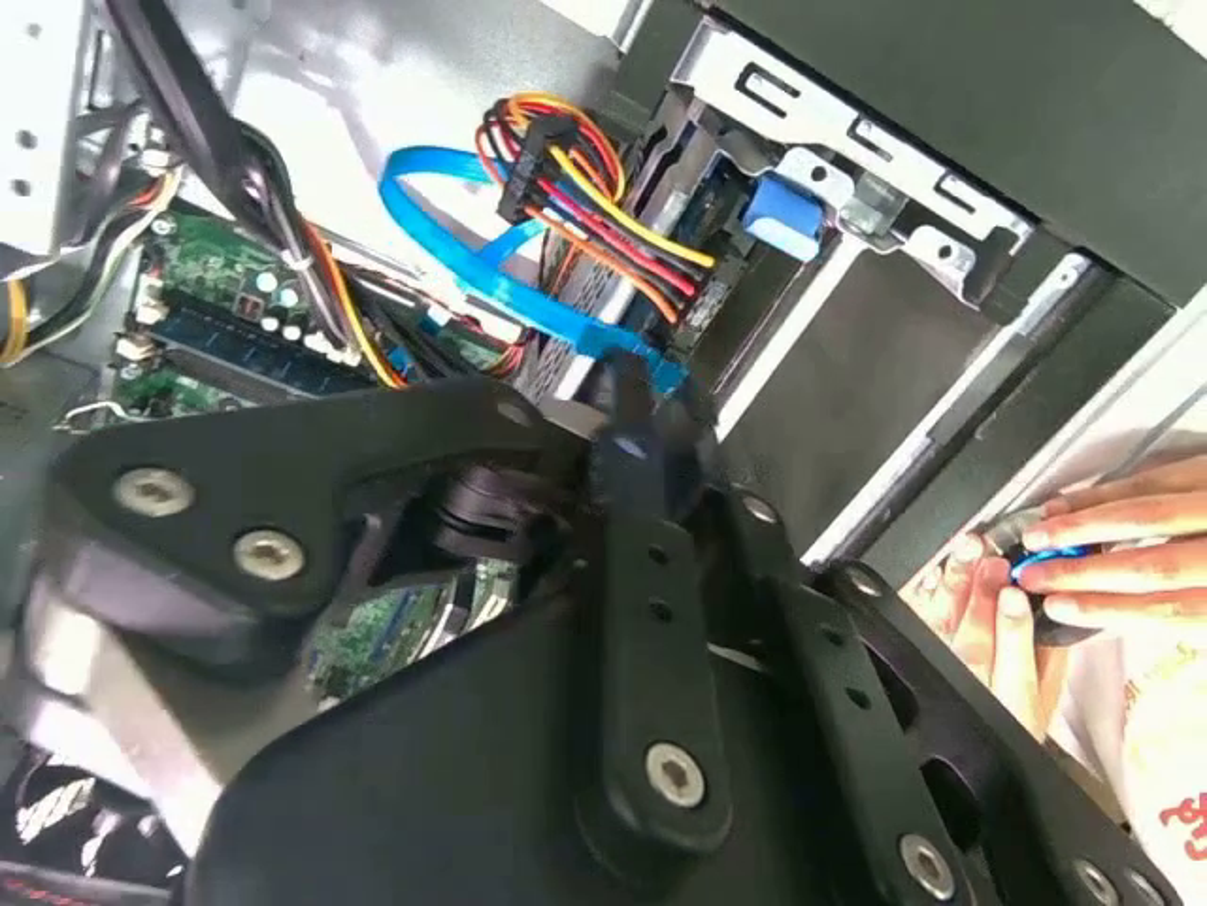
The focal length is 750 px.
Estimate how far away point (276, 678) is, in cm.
7.1
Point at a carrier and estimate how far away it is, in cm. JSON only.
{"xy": [777, 212], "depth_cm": 16.1}
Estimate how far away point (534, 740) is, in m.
0.070
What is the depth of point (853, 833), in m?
0.066
